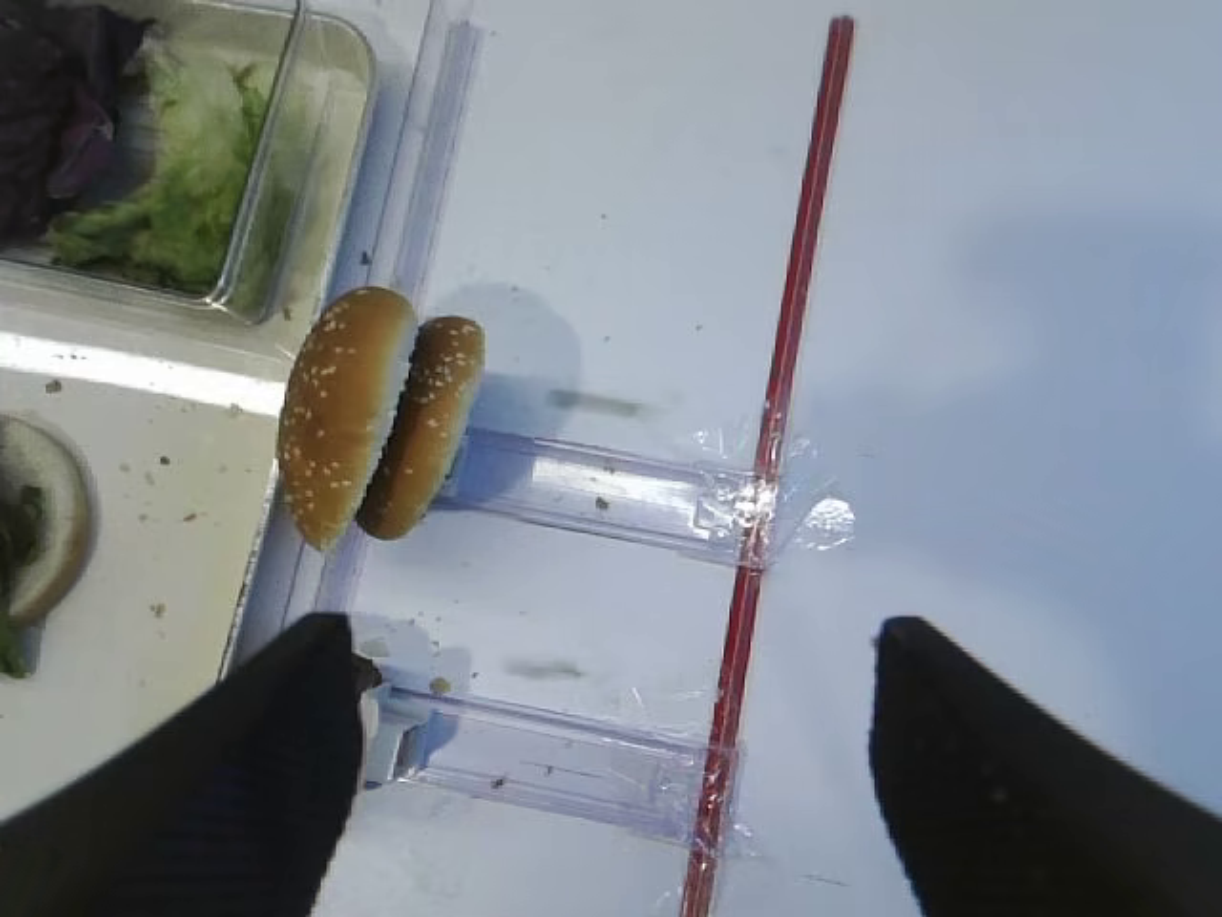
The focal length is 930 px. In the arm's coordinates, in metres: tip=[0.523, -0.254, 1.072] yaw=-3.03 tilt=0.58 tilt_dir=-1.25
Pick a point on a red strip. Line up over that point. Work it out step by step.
Red strip: pixel (736, 658)
Going straight down, the gripper lands at: (693, 633)
Error right in the picture ≈ 0.017 m
Error up in the picture ≈ -0.010 m
Picture right, in the arm's axes = (cos(yaw), sin(yaw)) = (cos(-3.03), sin(-3.03)) = (-0.994, -0.111)
Picture up, in the arm's axes = (-sin(yaw), cos(yaw)) = (0.111, -0.994)
Move = error right × picture right + error up × picture up = 0.017 × (-0.994, -0.111) + (-0.010) × (0.111, -0.994) = (-0.018, 0.008) m
Target = tip + move = (0.523, -0.254) + (-0.018, 0.008) = (0.505, -0.246) m
Length of the move = √((-0.018)² + 0.008²) = 0.01970 m
Lined up already (within 0.02 m)? 0.01970 < 0.02, so yes
